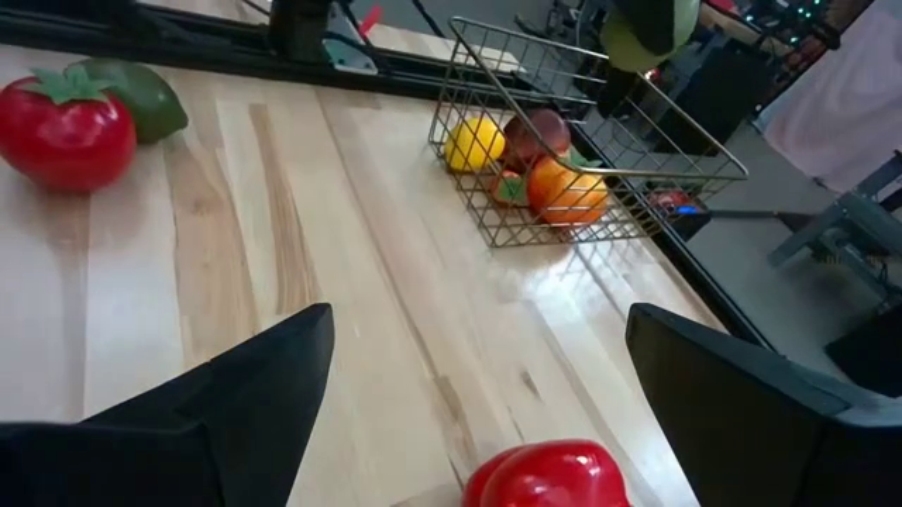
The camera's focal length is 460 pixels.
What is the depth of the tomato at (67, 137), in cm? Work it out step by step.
True size ≈ 7.0 cm
Endpoints: (67, 72), (67, 190)
Size in the image = 190 − 72 = 118 px
Distance = focal length × true size ÷ size in the image = 460 × 7.0 ÷ 118 = 27.3 cm
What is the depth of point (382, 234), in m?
0.378
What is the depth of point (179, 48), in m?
0.406
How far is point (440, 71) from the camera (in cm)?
58.8
